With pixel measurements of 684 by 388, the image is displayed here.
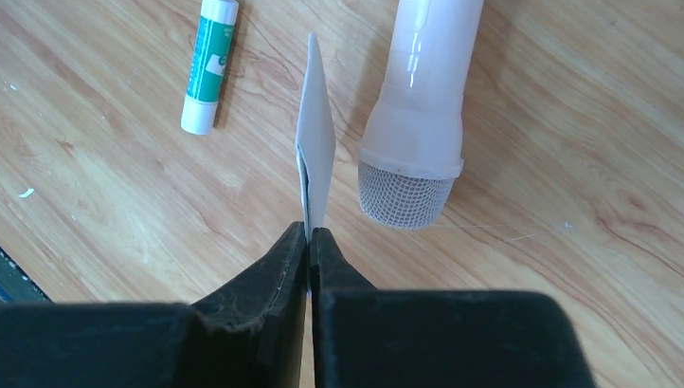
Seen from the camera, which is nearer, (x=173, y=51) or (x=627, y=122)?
(x=627, y=122)

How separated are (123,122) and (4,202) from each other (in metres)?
0.232

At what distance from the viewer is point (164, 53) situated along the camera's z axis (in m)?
0.262

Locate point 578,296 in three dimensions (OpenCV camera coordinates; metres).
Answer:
(0.118, 0.051, 0.207)

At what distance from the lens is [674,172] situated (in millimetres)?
174

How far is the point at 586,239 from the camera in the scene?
197 millimetres

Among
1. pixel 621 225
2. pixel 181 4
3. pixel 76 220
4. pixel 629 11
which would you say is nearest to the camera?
pixel 629 11

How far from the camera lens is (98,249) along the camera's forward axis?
1.203 feet

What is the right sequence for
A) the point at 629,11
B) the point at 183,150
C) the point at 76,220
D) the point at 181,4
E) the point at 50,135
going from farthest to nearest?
1. the point at 76,220
2. the point at 50,135
3. the point at 183,150
4. the point at 181,4
5. the point at 629,11

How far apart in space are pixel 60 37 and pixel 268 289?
12.74 inches

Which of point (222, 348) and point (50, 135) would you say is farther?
point (50, 135)

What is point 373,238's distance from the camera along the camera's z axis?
0.801ft

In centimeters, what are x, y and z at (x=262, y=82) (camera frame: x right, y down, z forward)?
(-4.7, -6.7, 23.9)

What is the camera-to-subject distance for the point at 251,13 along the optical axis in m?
0.228

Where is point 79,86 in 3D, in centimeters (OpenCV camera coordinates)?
(-20.7, -8.4, 30.7)

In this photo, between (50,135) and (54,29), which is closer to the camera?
(54,29)

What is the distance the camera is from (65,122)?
32.8cm

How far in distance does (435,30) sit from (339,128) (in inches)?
3.33

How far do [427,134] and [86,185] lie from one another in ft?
1.022

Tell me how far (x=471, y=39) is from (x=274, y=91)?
11.9 centimetres

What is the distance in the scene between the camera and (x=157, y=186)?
12.06 inches

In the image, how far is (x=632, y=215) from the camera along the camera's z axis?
0.186 metres

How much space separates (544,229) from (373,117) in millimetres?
102
